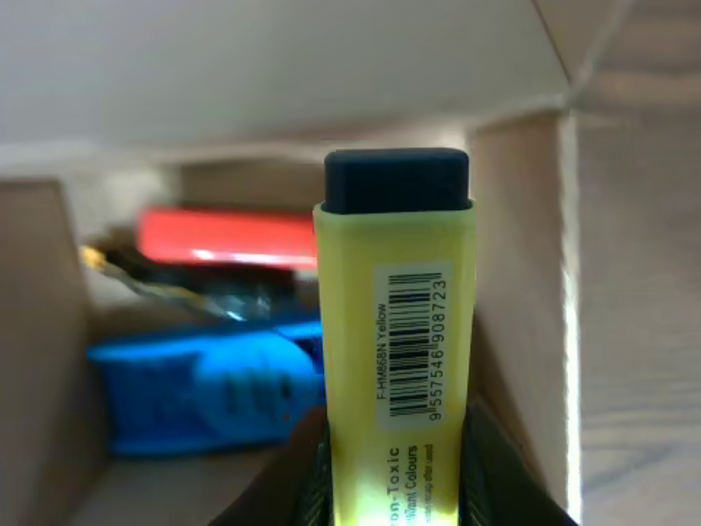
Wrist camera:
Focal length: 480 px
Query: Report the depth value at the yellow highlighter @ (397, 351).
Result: approximately 7.4 cm
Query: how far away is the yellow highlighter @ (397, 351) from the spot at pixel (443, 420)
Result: approximately 1.5 cm
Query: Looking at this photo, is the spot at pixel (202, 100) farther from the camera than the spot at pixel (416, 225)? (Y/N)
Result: Y
